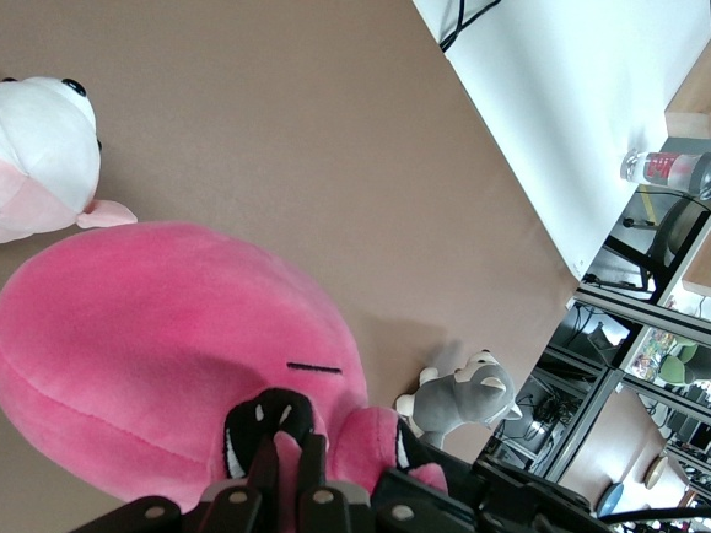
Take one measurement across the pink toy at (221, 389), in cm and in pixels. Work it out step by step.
Physical span ≈ 16.8 cm
Edge pixels: (10, 280), (381, 472)
Span in pixels = √((381 - 10)² + (472 - 280)²) = 418 px
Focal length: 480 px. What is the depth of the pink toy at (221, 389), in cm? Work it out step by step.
Distance = focal length · physical span / span in pixels = 480 · 16.8 / 418 = 19.3 cm
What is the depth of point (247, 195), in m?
0.568
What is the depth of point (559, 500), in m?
0.244
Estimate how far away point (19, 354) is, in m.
0.182
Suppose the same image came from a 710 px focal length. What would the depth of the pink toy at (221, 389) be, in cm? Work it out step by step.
Distance = focal length · physical span / span in pixels = 710 · 16.8 / 418 = 28.5 cm
